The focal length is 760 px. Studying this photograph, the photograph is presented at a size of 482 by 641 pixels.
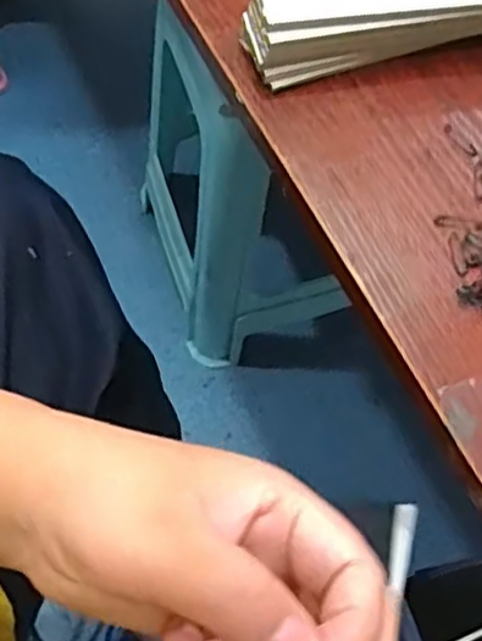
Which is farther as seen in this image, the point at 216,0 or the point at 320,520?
the point at 216,0

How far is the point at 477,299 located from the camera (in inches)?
11.33

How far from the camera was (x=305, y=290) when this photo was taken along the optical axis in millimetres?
949

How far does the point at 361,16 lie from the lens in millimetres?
318

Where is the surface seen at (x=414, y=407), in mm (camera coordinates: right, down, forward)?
(229, 115, 1036)

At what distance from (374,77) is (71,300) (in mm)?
202

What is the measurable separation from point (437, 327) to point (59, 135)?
109.9cm

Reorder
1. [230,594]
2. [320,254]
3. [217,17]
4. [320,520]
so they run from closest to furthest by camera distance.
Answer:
[230,594], [320,520], [217,17], [320,254]

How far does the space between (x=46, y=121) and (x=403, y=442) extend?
78.3cm

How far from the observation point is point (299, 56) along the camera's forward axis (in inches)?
12.75

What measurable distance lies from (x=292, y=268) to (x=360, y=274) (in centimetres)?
61.1

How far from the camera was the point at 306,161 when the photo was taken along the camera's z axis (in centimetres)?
31.8

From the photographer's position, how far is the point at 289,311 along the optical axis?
978 mm

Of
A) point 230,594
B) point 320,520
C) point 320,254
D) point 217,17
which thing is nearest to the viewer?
point 230,594

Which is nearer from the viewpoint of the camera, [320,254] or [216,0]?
[216,0]

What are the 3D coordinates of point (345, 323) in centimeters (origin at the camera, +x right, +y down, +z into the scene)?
(17.2, 0.4, 127.9)

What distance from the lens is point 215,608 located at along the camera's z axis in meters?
0.186

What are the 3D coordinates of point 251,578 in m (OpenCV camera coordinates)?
(0.002, 0.063, 0.189)

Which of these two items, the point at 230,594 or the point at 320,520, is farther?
the point at 320,520

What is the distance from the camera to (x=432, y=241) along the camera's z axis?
0.302 metres

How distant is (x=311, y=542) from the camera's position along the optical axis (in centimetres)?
22.0

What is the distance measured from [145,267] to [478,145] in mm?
879

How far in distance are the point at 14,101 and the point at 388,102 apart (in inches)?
43.27
